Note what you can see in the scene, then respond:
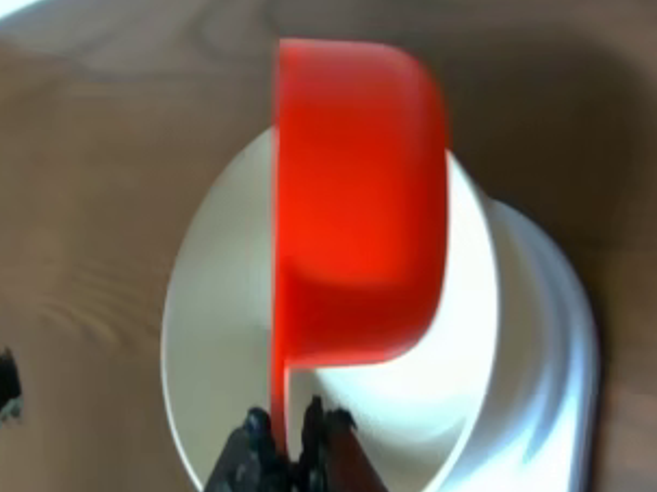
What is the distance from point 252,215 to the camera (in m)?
0.322

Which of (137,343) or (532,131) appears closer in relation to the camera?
(532,131)

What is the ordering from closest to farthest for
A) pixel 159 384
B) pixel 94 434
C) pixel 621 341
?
pixel 621 341, pixel 159 384, pixel 94 434

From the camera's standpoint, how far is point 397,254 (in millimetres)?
96

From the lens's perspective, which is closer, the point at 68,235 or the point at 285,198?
the point at 285,198

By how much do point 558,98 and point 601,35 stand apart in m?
0.033

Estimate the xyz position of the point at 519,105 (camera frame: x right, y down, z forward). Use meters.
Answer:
(0.091, -0.068, 0.344)

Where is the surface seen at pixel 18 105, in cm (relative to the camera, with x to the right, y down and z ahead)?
(-34.7, -15.7, 75.5)

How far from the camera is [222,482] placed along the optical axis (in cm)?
8.2

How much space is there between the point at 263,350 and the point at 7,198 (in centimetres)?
49.6

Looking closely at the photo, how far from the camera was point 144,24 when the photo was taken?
1.984 ft

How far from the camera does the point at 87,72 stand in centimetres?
65.7

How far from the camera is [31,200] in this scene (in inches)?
26.81

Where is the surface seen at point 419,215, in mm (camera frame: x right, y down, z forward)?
(12, -4, 98)

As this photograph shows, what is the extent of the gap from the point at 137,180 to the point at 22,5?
395 millimetres

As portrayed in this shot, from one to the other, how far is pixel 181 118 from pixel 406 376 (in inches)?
12.11

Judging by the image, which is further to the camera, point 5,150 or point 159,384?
point 5,150

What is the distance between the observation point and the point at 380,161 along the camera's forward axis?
3.83 inches

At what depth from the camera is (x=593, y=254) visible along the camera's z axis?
1.002 feet

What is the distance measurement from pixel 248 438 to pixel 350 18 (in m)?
0.379

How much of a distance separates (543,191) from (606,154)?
0.031m

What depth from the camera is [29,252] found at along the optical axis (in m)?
0.655

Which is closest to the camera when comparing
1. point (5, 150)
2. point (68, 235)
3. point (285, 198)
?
point (285, 198)
